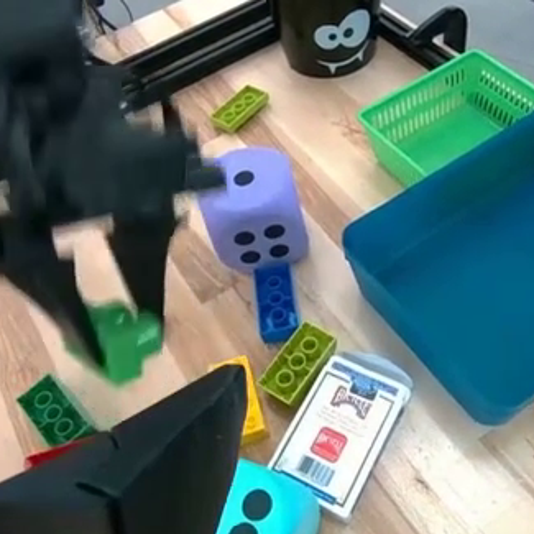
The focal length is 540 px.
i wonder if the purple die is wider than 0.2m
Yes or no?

no

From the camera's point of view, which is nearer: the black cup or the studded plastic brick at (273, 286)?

the studded plastic brick

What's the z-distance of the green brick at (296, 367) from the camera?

0.418m

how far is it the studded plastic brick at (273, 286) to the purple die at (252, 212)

0.068m

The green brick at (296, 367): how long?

0.063m

